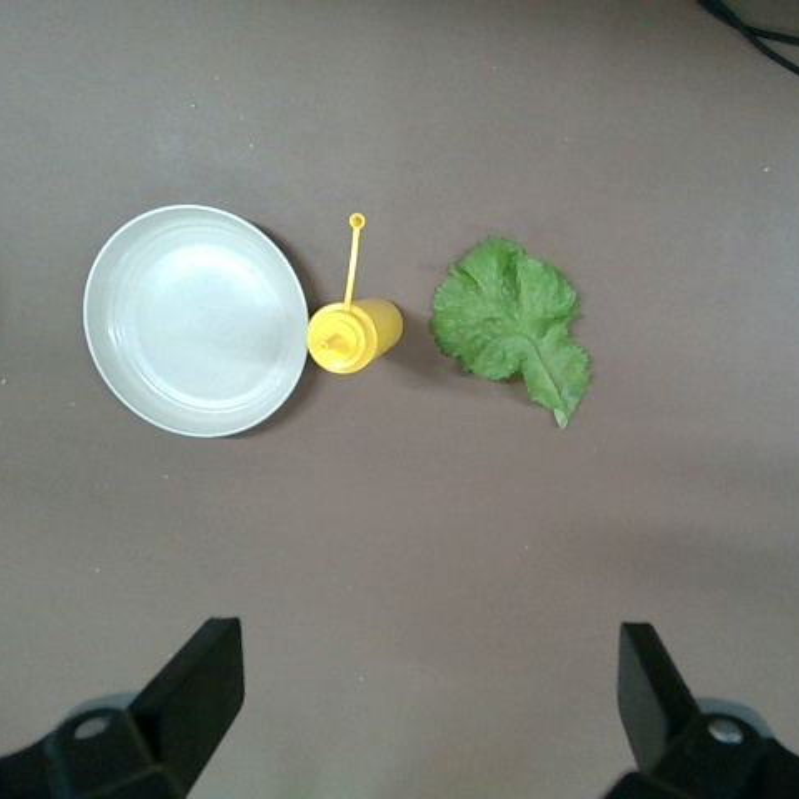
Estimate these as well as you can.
If the image is turned a quarter turn clockwise, does the yellow squeeze bottle at pixel [350, 333] end up higher or lower than the green lettuce leaf at pixel [505, 307]?

higher

If someone looks at this photo as it is, which side, right or left, should they search for the smooth pale plate at pixel [195, 308]?

left

In the camera image, which way does the gripper travel when it goes straight from the yellow squeeze bottle at pixel [350, 333] over to the green lettuce leaf at pixel [505, 307]: left or right?

right

